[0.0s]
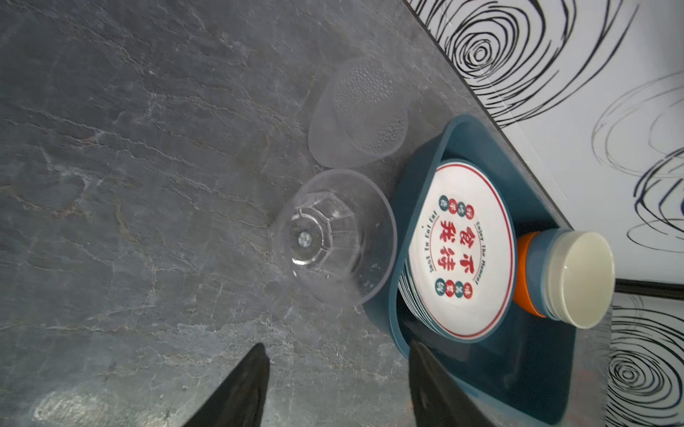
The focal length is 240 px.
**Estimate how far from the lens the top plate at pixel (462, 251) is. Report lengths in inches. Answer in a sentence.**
Looking through the camera, the top plate at pixel (462, 251) is about 12 inches away.

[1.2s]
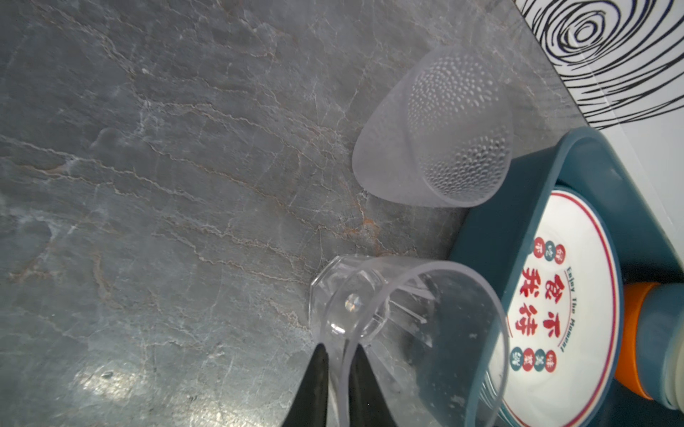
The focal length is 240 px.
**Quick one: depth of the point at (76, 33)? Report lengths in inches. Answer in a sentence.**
The z-distance from the camera to the point at (76, 33) is 5 inches.

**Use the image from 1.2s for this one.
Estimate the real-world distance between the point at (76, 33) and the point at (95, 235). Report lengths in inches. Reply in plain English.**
Straight-line distance, the point at (76, 33) to the point at (95, 235): 4 inches.

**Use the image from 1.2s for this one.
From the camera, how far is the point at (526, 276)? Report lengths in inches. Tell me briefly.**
The depth at the point at (526, 276) is 9 inches.

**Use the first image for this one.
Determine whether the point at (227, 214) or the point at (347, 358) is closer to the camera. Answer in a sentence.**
Looking at the point at (227, 214) and the point at (347, 358), the camera sits closer to the point at (227, 214).

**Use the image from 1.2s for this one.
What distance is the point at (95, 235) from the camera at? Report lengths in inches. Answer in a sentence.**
Along the camera's viewing axis, the point at (95, 235) is 5 inches out.

